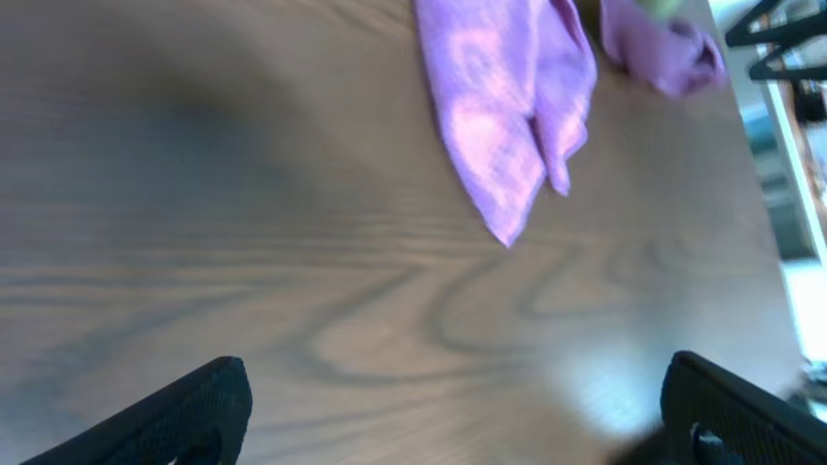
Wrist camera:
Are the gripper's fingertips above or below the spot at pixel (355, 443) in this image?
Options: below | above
above
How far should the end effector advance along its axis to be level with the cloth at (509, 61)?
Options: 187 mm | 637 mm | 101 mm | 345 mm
345 mm
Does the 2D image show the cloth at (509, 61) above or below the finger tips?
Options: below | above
above
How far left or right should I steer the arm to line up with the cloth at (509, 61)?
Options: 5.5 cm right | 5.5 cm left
5.5 cm right
